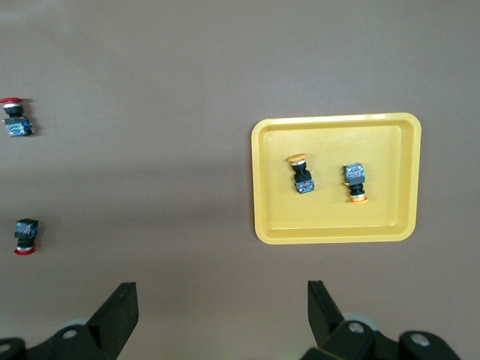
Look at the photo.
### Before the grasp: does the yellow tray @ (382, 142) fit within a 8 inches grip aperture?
No.

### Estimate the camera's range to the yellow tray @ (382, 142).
About 23.6 inches.

